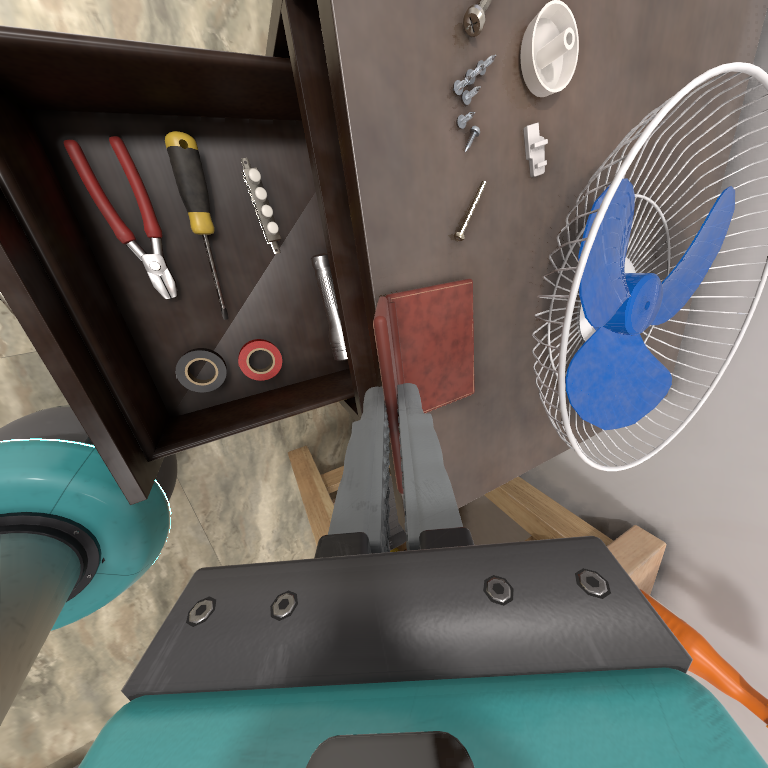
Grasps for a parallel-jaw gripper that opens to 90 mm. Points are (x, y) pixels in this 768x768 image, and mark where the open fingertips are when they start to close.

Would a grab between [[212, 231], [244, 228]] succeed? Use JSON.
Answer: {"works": false, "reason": "misses"}

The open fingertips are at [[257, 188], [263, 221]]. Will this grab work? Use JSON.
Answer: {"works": false, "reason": "too_narrow"}

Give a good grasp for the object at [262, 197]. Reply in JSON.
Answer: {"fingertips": [[247, 210], [276, 204]]}

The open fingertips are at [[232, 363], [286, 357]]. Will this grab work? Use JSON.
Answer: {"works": true}

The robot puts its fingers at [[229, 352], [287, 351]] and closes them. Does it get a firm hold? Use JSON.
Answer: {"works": true}

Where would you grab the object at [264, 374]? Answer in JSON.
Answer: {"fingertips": [[232, 366], [286, 351]]}

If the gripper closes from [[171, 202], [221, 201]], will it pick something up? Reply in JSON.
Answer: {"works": true}

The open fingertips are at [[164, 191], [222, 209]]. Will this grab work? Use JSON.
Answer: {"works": true}

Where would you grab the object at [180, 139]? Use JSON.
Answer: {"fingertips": [[167, 214], [230, 206]]}

